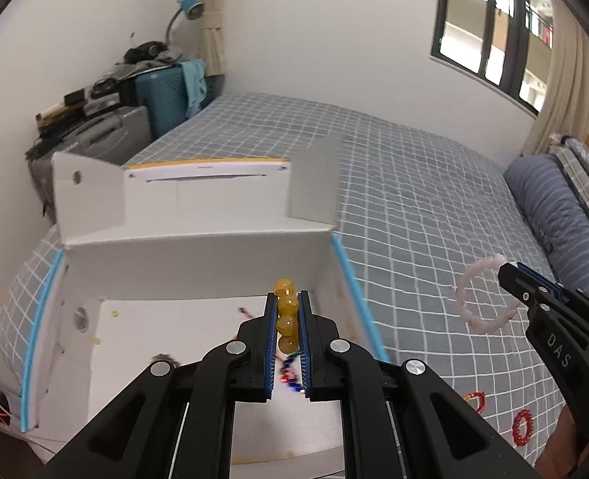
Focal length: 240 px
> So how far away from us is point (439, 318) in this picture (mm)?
337 millimeters
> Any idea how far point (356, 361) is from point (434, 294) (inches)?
15.4 inches
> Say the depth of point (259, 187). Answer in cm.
47.3 centimeters
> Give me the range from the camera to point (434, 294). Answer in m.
0.378 meters
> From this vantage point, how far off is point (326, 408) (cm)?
23.3 centimeters
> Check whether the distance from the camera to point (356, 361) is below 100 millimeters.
yep
